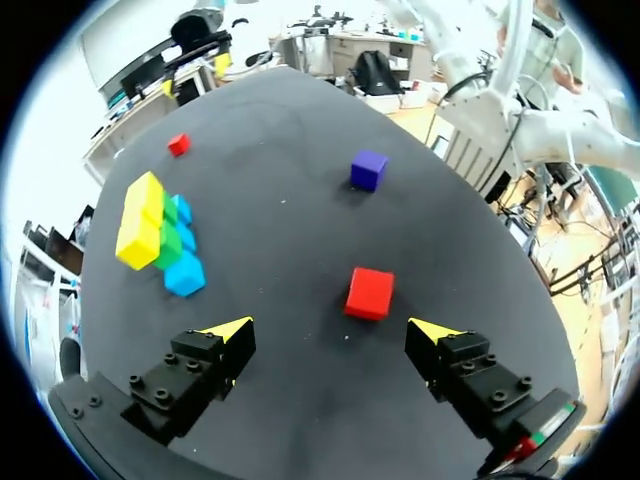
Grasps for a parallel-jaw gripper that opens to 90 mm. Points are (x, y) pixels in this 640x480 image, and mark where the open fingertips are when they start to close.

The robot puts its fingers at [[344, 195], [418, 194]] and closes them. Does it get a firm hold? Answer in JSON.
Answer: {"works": false, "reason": "slips"}

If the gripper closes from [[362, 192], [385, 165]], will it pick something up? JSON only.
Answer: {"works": true}

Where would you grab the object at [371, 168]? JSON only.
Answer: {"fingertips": [[347, 168], [390, 184]]}

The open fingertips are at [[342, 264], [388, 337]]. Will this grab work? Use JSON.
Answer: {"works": true}

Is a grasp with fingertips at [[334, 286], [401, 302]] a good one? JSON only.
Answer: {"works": true}

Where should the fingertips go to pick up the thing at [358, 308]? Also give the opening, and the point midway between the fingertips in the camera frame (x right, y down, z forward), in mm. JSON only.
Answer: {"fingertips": [[335, 291], [398, 304]], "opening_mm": 53, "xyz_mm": [30, 43, 164]}

